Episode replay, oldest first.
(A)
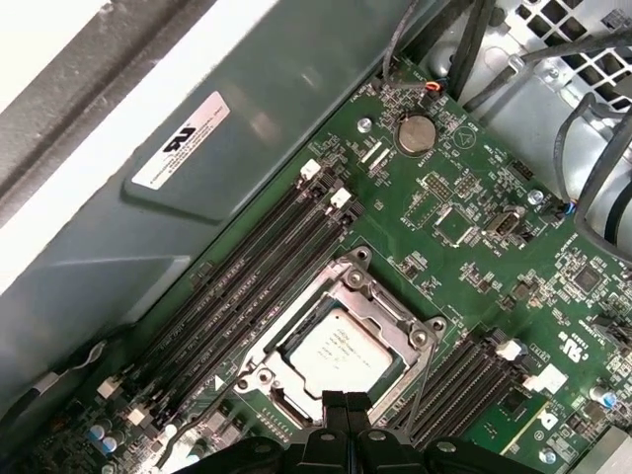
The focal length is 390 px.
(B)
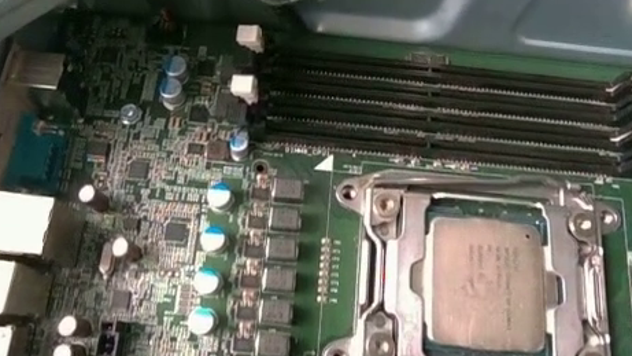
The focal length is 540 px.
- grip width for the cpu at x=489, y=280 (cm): 4.1
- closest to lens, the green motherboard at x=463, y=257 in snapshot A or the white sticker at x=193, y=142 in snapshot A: white sticker
